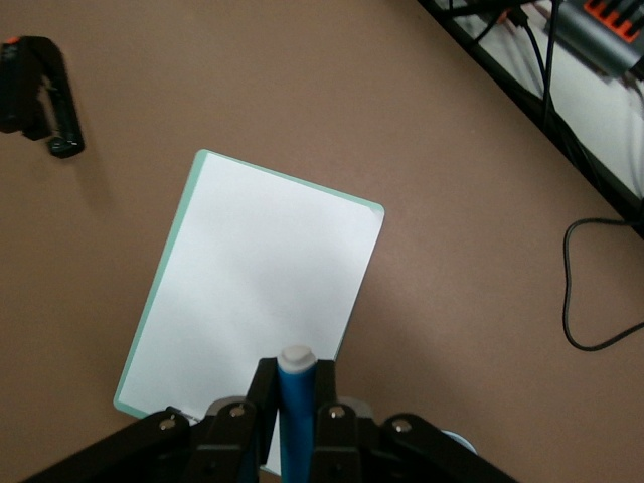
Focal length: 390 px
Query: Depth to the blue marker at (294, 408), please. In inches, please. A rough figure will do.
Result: around 6 inches
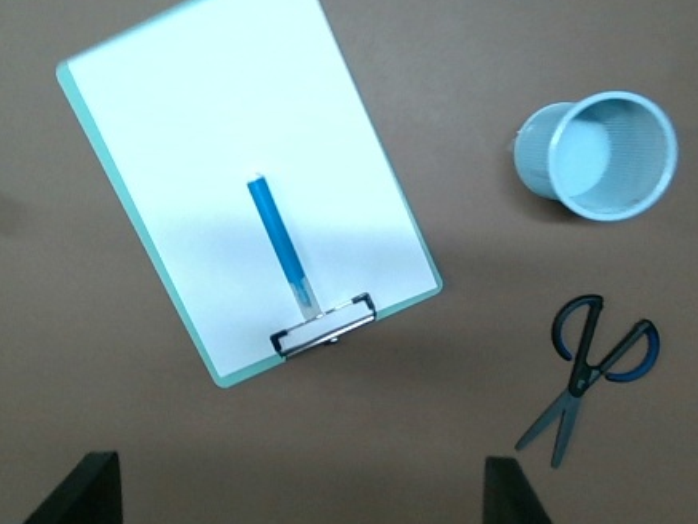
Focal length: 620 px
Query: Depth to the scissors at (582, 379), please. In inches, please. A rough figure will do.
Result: around 22 inches
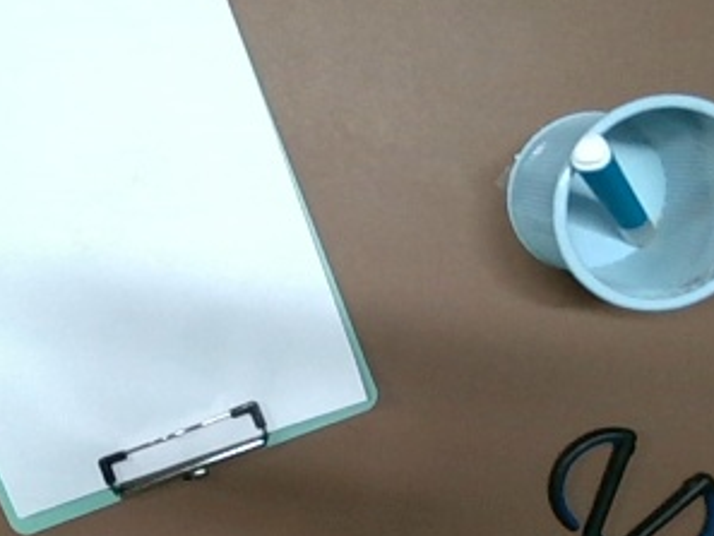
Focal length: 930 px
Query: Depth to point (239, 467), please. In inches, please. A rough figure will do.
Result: around 20 inches
